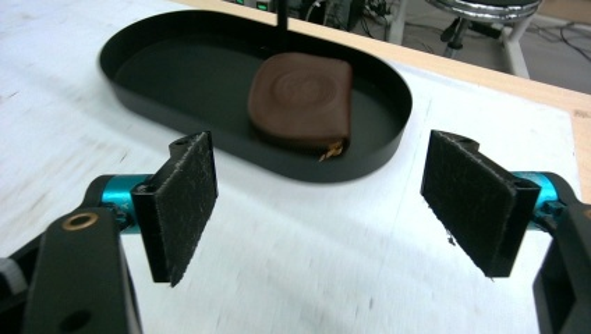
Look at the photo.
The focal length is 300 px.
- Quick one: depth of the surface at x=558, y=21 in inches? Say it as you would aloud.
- seventy-four inches
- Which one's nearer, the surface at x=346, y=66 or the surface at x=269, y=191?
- the surface at x=269, y=191
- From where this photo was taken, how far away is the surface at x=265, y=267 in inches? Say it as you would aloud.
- seven inches
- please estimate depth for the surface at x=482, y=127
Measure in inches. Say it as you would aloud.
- eleven inches
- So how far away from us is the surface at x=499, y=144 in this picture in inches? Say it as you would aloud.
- ten inches
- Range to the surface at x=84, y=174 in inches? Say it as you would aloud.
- nine inches
